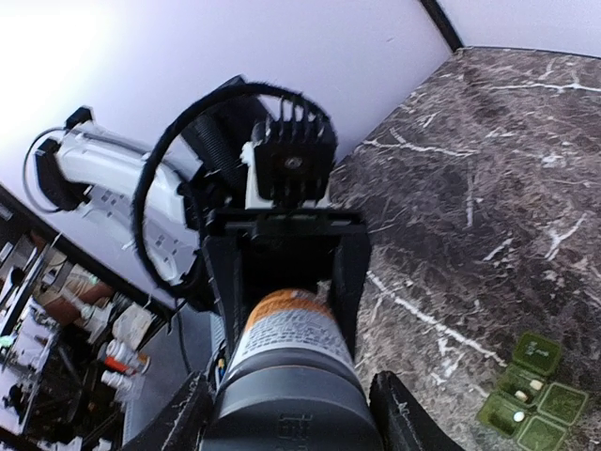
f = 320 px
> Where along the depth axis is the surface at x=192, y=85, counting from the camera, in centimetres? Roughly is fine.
About 58 cm.
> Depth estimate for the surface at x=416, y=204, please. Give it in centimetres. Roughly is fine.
About 44 cm.
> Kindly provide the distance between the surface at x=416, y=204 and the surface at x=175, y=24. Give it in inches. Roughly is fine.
About 22 in.
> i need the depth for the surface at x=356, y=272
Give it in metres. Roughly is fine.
About 0.18 m.
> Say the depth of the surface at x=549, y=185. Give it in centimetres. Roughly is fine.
About 29 cm.
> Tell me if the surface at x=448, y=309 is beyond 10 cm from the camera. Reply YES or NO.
YES.
